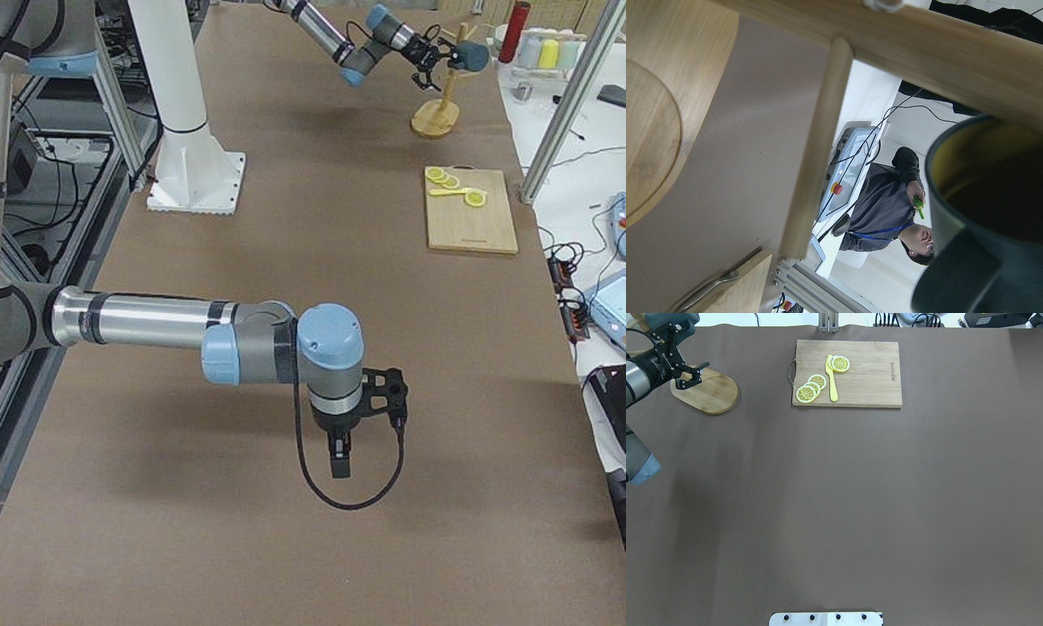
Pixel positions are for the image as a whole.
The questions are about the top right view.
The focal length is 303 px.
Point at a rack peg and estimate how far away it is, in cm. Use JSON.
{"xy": [815, 151], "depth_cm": 11.1}
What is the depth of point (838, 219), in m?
1.100
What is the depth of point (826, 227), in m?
1.020
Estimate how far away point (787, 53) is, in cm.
28.8
